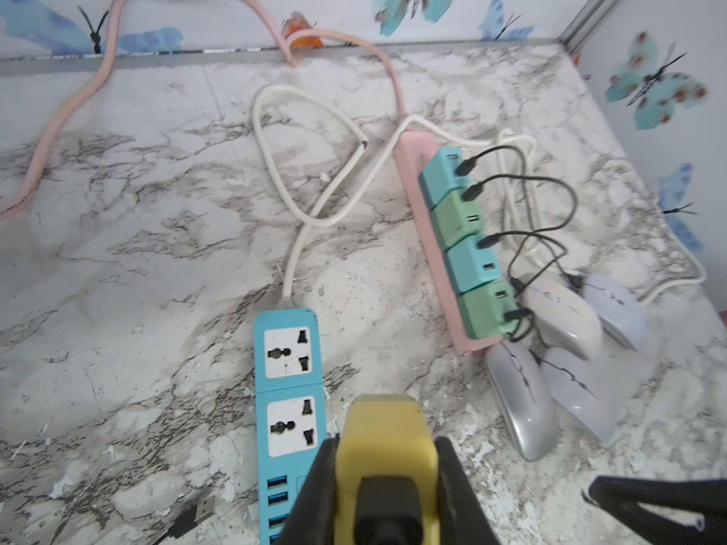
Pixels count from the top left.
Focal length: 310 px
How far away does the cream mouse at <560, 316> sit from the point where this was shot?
32.6 cm.
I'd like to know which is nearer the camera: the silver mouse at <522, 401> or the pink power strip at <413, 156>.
The silver mouse.
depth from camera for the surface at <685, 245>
51.3 cm.
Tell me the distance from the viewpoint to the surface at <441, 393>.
29.2 cm.
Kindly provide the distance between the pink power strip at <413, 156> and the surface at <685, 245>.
55.1 cm.
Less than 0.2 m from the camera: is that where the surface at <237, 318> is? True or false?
False.
